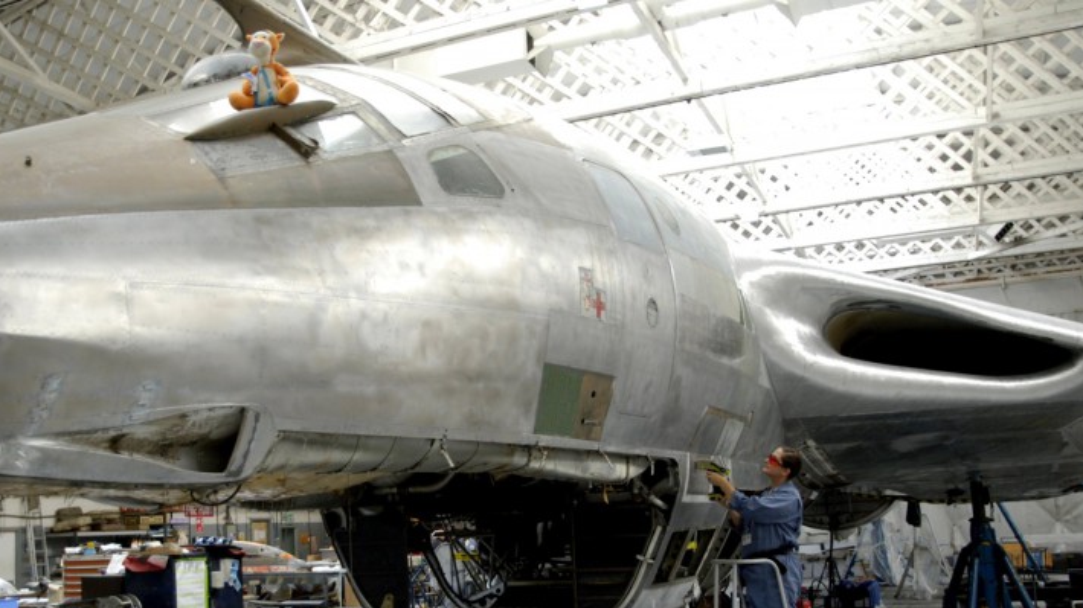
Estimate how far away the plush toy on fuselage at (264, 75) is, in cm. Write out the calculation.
Edges: (264, 30), (264, 107)
Physical size: about 28.4 cm
Size in pixels = 107 - 30 = 77 px
Focal length: about 1160 px
Depth = focal length * physical size / size in pixels = 1160 * 28.4 / 77 = 427.8 cm
